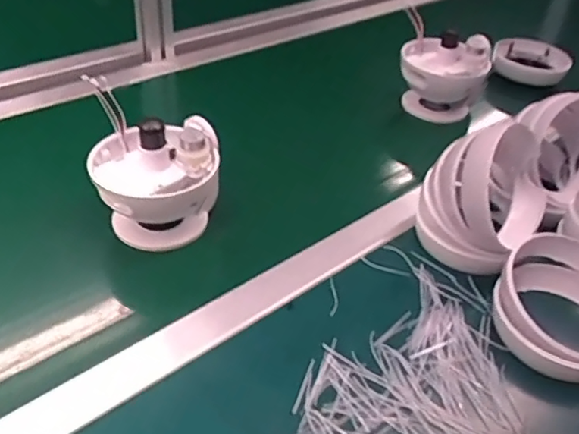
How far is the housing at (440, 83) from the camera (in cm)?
82.7
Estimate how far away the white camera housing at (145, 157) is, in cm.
55.4
